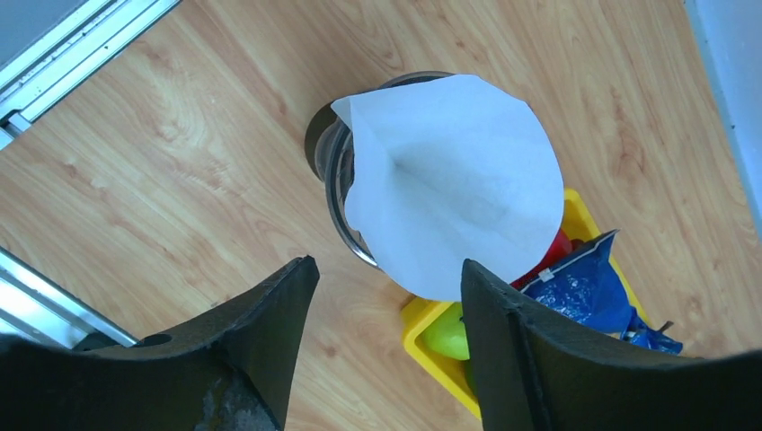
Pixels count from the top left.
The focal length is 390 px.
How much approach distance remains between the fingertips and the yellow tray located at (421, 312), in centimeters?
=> 10.0 centimeters
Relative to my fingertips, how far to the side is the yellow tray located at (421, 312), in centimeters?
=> Right 3.6 centimeters
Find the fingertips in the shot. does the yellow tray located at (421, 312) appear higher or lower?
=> Lower
